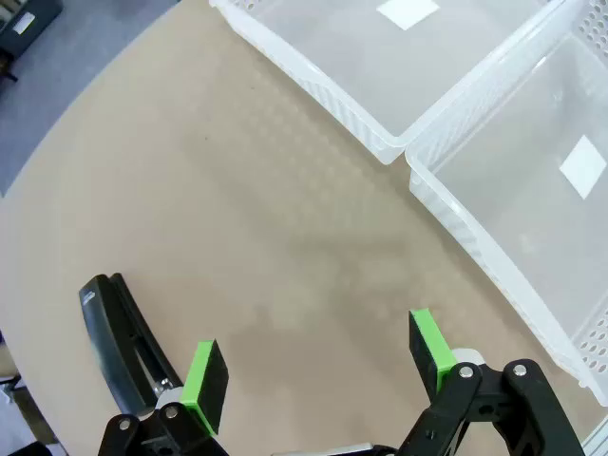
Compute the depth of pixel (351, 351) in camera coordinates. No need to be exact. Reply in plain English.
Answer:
Pixel (351, 351) lies at roughly 236mm from the camera.
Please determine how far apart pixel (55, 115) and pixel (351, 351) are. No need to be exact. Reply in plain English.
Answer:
The vector from pixel (55, 115) to pixel (351, 351) has a length of 1952mm.
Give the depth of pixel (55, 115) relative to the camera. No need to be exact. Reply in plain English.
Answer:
Pixel (55, 115) has a depth from the camera of 1427mm.
